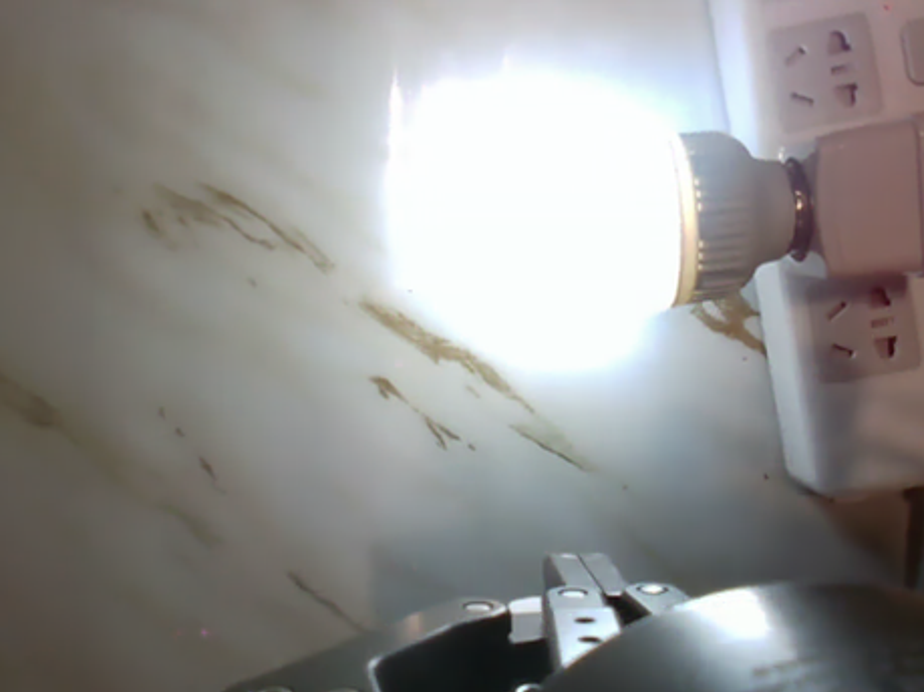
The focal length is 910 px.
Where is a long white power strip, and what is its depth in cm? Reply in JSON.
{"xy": [846, 81], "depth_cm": 29.5}
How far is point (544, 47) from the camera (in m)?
0.330
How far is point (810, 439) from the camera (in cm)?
30.9
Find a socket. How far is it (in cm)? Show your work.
Location: (820, 51)
Edges: (778, 82), (877, 62)
Span in pixels = √((877 − 778)² + (82 − 62)²) = 101 px
True span ≈ 3.2 cm
Depth = focal length × true span ÷ span in pixels = 910 × 3.2 ÷ 101 = 28.8 cm
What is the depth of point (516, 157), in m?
0.335
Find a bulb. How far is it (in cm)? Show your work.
Location: (538, 169)
Edges: (539, 75), (539, 369)
Span in pixels = 369 − 75 = 294 px
True span ≈ 10.7 cm
Depth = focal length × true span ÷ span in pixels = 910 × 10.7 ÷ 294 = 33.1 cm
